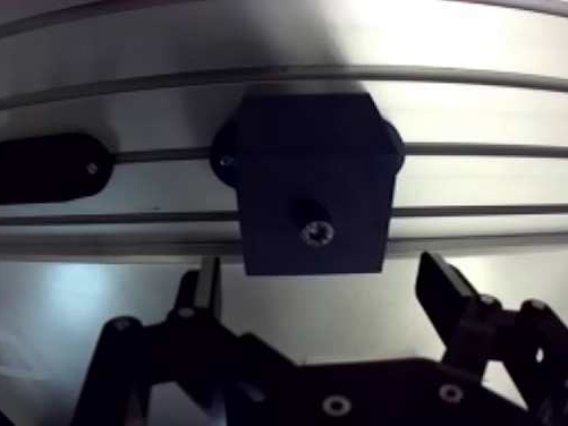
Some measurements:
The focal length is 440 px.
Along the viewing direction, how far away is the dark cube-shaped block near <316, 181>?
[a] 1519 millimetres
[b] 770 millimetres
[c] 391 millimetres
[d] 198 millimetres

[d] 198 millimetres

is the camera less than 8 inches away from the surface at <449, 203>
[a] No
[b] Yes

[a] No

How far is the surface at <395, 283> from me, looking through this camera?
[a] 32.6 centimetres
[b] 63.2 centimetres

[a] 32.6 centimetres

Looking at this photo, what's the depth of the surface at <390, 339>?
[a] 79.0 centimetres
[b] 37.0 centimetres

[b] 37.0 centimetres

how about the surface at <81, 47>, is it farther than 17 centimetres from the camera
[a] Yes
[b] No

[a] Yes

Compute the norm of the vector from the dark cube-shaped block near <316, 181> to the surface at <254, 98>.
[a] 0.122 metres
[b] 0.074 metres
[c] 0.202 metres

[b] 0.074 metres

